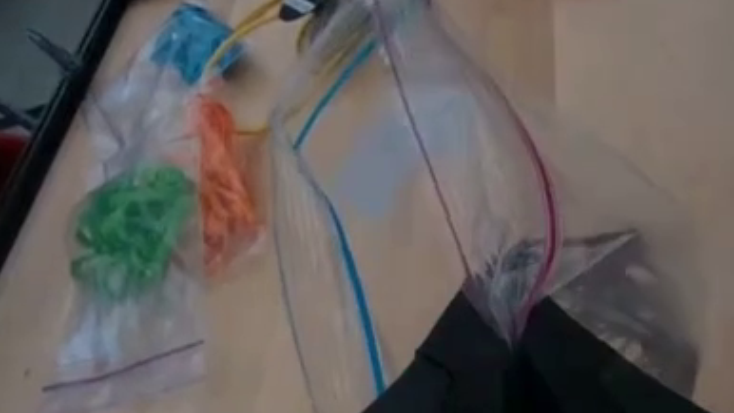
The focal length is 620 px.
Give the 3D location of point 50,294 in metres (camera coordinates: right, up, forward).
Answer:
(-0.238, -0.066, 0.503)

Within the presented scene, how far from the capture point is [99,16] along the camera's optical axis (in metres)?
0.678

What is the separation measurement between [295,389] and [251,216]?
124 mm

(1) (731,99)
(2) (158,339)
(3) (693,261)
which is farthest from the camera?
(2) (158,339)

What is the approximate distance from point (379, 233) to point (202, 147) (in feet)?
0.488

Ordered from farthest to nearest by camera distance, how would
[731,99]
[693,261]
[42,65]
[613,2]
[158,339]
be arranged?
[42,65] > [158,339] > [613,2] > [731,99] > [693,261]

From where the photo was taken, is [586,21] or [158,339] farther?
[158,339]

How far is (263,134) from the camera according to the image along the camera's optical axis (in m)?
0.470

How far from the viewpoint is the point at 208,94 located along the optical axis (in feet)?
1.510

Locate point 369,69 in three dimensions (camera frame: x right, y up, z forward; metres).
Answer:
(0.003, 0.098, 0.446)

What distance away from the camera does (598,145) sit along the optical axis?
32.0 centimetres

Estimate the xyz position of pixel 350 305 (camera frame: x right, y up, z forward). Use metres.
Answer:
(-0.008, -0.056, 0.353)

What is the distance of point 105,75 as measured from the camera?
0.641 metres

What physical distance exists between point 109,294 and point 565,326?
0.417 meters

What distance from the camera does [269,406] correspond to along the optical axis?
347mm

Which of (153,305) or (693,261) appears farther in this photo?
(153,305)

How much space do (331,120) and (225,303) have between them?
0.142 metres

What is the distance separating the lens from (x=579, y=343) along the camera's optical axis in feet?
0.251

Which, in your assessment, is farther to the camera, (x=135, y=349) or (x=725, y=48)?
(x=135, y=349)

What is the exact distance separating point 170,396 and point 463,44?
28.9 cm

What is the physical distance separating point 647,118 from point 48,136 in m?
0.535

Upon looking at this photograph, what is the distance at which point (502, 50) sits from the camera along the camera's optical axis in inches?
15.38

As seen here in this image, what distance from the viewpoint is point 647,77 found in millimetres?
325
